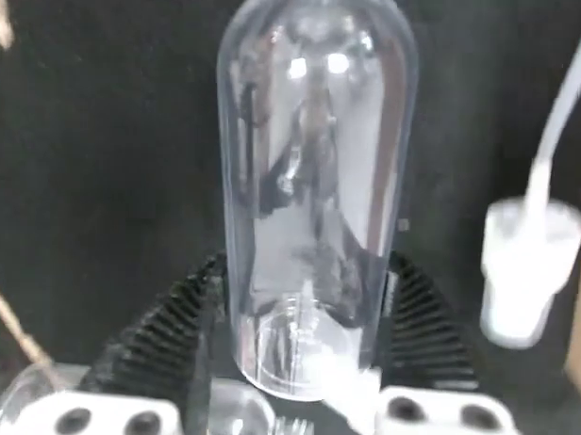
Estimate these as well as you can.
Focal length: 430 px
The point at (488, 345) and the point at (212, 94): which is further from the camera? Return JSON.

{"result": "point at (488, 345)"}

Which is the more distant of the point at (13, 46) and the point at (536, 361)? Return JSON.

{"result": "point at (536, 361)"}

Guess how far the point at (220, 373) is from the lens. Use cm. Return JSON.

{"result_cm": 17}

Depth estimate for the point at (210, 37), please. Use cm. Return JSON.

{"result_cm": 11}

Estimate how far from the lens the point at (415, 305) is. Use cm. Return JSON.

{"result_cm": 11}

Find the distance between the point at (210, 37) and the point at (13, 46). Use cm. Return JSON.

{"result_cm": 5}

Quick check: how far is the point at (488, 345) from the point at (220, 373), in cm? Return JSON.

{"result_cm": 10}

